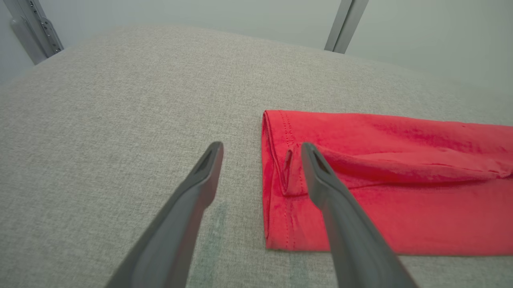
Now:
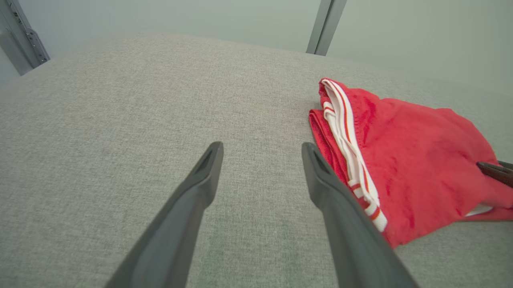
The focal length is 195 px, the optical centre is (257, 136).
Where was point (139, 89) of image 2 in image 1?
[151, 86]
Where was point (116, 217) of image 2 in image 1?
[122, 236]
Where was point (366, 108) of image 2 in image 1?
moved
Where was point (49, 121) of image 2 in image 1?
[54, 120]
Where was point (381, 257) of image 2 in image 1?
on the gripper
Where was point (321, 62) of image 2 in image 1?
[345, 61]
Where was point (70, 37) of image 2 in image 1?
[84, 27]
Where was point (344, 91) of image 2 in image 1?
moved
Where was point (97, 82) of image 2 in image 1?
[108, 77]
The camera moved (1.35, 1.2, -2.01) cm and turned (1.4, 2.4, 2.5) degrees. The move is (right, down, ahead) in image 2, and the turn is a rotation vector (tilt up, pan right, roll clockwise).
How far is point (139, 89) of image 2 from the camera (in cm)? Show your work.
Same point in image 1: (151, 86)
Lens distortion: small
Corrected for the turn = (151, 86) rotated by (-1.4, -2.4, -2.5) degrees = (139, 95)
Parallax in y = 95 - 89 = 6 px, too small to triangulate
Estimated depth ~ 22.9 cm
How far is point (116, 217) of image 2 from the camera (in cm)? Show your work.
Same point in image 1: (122, 236)
Lens distortion: too large to triangulate
Estimated depth ~ 13.2 cm
